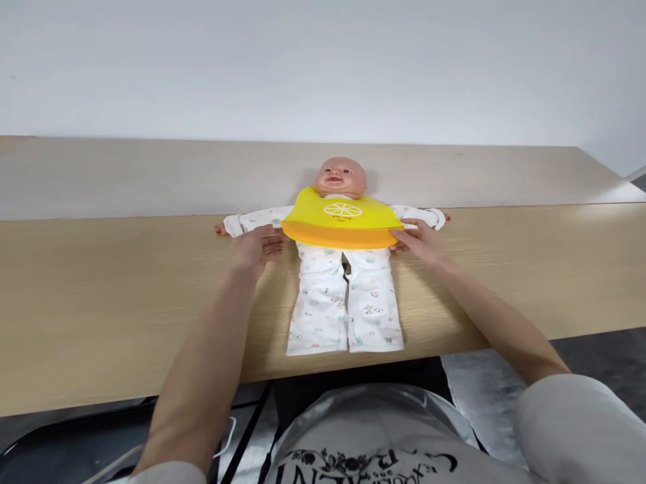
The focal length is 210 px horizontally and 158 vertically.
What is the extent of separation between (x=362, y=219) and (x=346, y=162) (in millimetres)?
180

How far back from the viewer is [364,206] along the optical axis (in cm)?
42.7

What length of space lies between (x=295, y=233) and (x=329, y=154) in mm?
463

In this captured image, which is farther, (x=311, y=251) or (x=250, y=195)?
(x=250, y=195)

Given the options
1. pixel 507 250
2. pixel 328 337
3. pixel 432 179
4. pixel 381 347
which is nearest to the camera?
pixel 381 347

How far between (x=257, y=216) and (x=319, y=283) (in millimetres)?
238

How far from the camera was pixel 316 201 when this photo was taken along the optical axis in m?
0.454

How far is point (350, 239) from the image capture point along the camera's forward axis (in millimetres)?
362

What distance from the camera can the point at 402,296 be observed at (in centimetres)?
36.5

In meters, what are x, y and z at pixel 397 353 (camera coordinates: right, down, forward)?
(0.118, 0.235, 0.315)

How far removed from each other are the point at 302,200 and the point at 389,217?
0.192 m

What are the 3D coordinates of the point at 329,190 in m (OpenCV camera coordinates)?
(0.017, -0.138, 0.431)

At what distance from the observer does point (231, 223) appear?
0.474m

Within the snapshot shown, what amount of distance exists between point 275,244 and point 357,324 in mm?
238

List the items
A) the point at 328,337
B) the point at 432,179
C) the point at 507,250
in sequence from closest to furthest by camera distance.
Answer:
the point at 328,337, the point at 507,250, the point at 432,179

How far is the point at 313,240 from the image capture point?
14.30 inches

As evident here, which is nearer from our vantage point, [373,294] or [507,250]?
[373,294]

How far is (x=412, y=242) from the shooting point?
1.101ft

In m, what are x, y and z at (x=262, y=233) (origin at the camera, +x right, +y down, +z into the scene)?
(-0.093, -0.019, 0.371)

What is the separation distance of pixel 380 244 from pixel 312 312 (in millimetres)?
182

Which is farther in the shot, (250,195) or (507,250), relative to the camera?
(250,195)

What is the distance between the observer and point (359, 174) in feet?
1.480

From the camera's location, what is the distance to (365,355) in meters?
0.314
